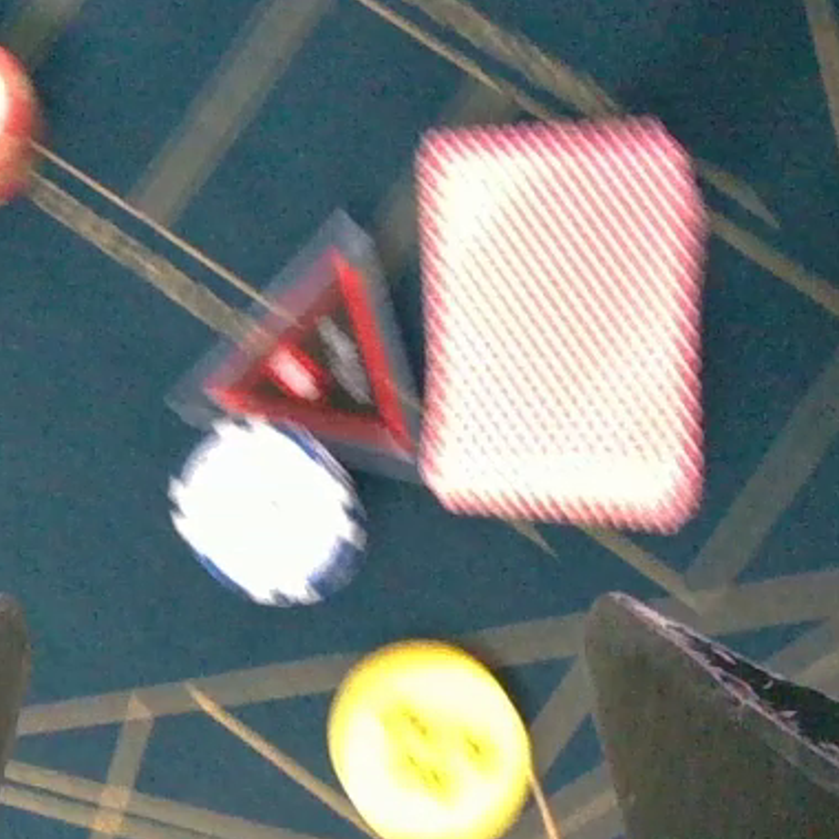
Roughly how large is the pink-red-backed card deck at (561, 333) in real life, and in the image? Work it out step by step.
Physical size ~ 10.4 cm
Opposite edges: (561, 124), (561, 522)
Size in the image = 522 - 124 = 398 px
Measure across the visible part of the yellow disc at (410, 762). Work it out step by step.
Physical size ~ 5.0 cm
Opposite edges: (351, 802), (507, 697)
Size in the image = sqrt((507 - 351)**2 + (802 - 697)**2) = 188 px
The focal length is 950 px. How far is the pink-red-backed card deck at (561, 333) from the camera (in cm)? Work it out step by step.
Depth = focal length * physical size / size in the image = 950 * 10.4 / 398 = 24.8 cm
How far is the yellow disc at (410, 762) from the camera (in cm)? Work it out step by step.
Depth = focal length * physical size / size in the image = 950 * 5.0 / 188 = 25.3 cm
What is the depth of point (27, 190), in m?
0.278
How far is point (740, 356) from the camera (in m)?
0.257
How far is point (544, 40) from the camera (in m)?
0.266
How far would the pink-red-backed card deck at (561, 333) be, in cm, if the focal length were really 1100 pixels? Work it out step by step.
Depth = focal length * physical size / size in the image = 1100 * 10.4 / 398 = 28.7 cm
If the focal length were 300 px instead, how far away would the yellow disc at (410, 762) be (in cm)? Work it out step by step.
Depth = focal length * physical size / size in the image = 300 * 5.0 / 188 = 8.0 cm
